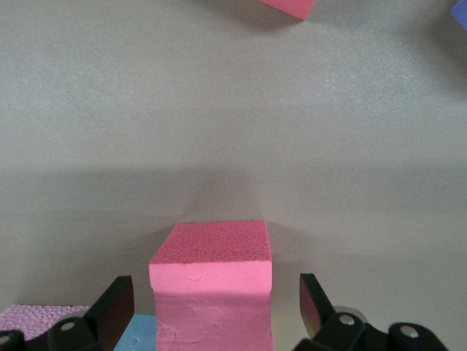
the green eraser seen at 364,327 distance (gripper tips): green eraser not found
